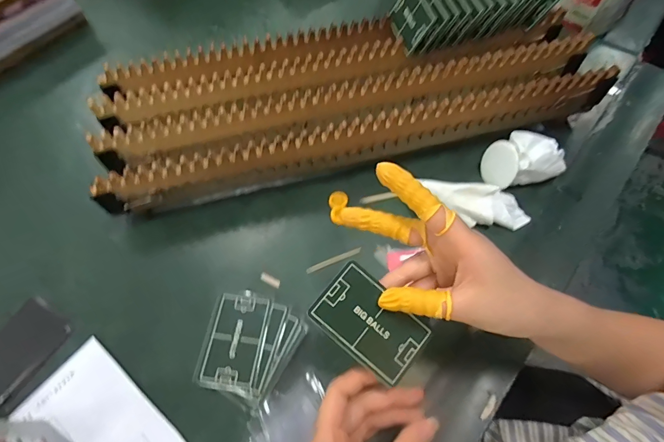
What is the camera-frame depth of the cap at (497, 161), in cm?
41.9
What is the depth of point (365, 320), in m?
0.270
